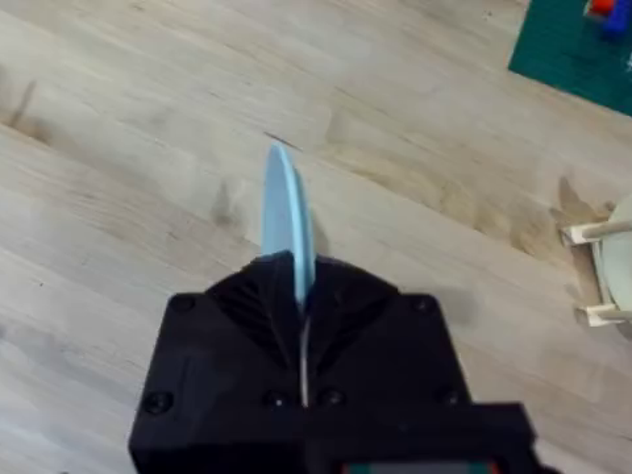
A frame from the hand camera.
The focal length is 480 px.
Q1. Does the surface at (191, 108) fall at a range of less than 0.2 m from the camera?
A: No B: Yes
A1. A: No

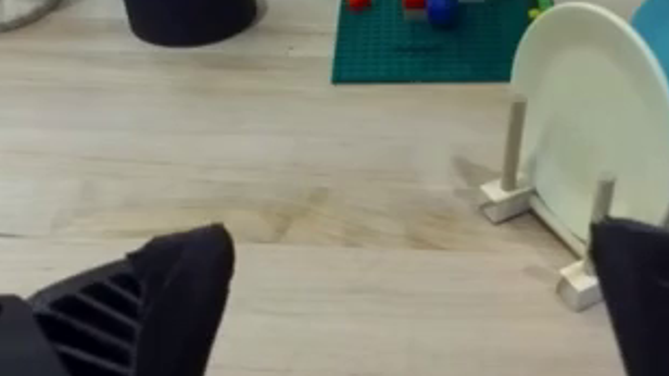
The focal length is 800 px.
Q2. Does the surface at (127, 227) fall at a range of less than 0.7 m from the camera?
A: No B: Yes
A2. B: Yes

